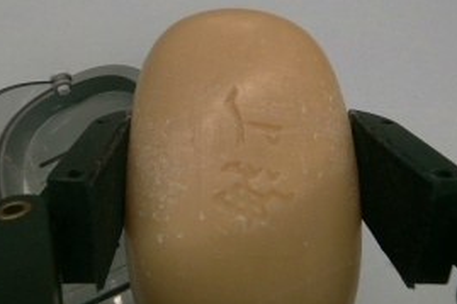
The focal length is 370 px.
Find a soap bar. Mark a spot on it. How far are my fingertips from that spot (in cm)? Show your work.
Where the fingertips would meet: pixel (234, 136), depth ~ 11.2 cm
Soap bar: pixel (243, 206), depth ~ 7.2 cm
Ahead = object depth - fingertip depth = 7.2 - 11.2 = -4.0 cm
Right of the fingertips ~ -0.2 cm
Down from the fingertips ~ 1.1 cm
Distance = sqrt(ahead**2 + right**2 + down**2) = sqrt((-4.0)**2 + (-0.2)**2 + 1.1**2) = 4.2 cm
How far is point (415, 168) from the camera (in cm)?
6.9
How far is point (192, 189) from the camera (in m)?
0.07
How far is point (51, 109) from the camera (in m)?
0.18
